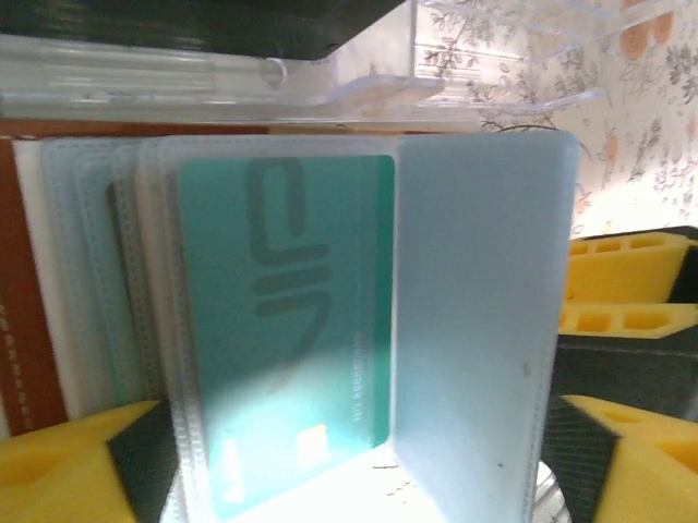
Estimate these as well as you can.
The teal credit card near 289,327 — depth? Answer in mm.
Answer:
About 99mm from the camera.
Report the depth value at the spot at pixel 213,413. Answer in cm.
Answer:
That's 9.5cm.
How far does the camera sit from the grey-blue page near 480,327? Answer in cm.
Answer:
9.2cm, roughly.
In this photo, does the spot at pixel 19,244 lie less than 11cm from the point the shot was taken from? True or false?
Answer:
True.
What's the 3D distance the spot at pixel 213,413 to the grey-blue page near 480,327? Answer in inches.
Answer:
Around 2.5in.
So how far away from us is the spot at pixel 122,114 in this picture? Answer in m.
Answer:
The depth is 0.086m.
